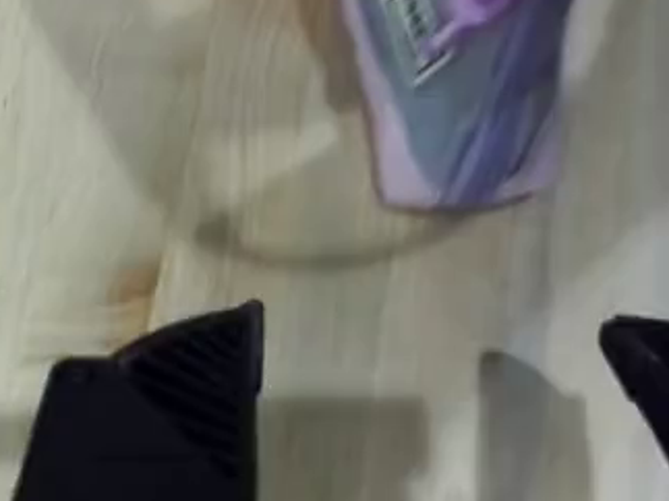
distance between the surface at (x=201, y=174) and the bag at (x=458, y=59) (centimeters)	11.2
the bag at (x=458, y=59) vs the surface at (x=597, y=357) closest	bag at (x=458, y=59)
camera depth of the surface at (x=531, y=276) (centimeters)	32.1
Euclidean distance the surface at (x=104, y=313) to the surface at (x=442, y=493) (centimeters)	14.9
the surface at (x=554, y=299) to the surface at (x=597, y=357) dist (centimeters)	2.9
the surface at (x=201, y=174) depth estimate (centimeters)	31.1
